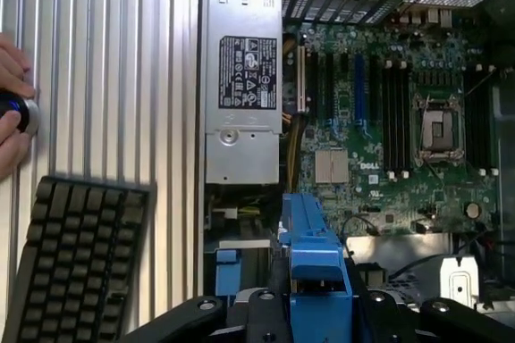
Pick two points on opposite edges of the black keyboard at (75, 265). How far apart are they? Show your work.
Real size ~ 12.4 cm
Edges: (22, 253), (132, 279)
Size in pixels = sqrt((132 - 22)**2 + (279 - 253)**2) = 113 px
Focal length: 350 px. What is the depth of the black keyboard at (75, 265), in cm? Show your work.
Distance from the camera = focal length * real size / size in pixels = 350 * 12.4 / 113 = 38.4 cm
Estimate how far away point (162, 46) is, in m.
0.461
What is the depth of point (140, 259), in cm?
43.2
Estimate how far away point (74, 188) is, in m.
0.406
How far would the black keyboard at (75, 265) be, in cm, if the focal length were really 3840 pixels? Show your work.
Distance from the camera = focal length * real size / size in pixels = 3840 * 12.4 / 113 = 421.4 cm
